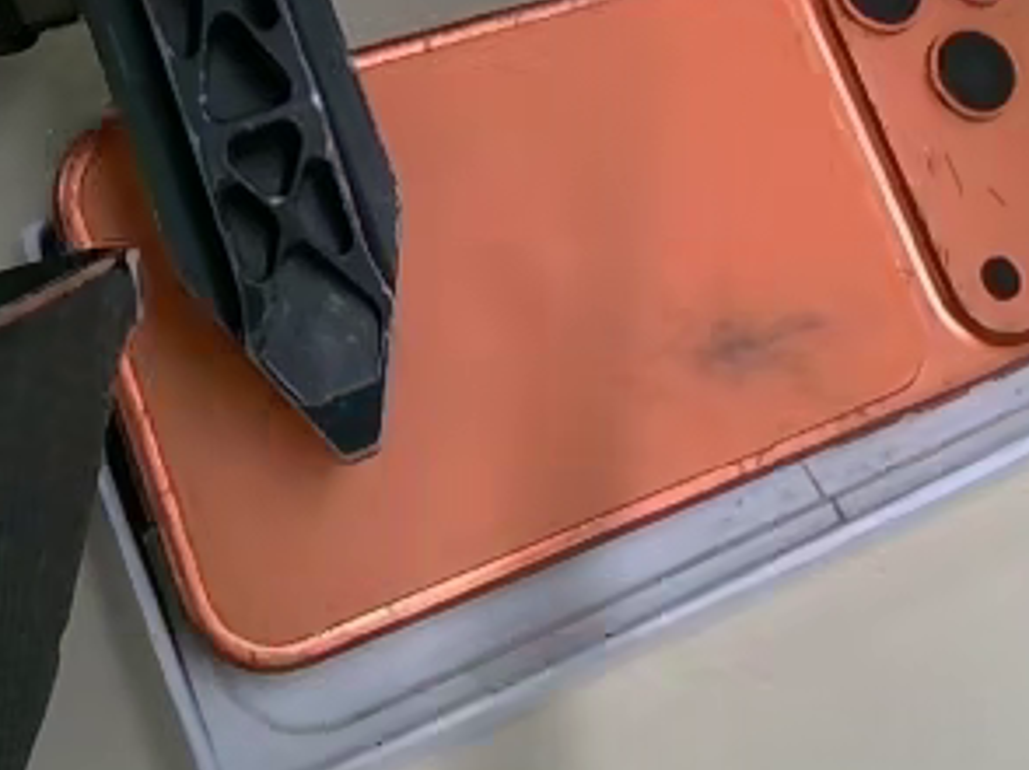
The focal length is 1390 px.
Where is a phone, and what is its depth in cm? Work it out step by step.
Pixel: (740, 204)
Edges: (499, 16), (698, 499)
Size in pixels = √((698 - 499)² + (499 - 16)²) = 522 px
Physical size ≈ 7.4 cm
Depth = focal length × physical size / size in pixels = 1390 × 7.4 / 522 = 19.7 cm
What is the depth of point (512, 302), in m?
0.186
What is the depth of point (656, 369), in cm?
18.8
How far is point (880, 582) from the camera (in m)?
0.203
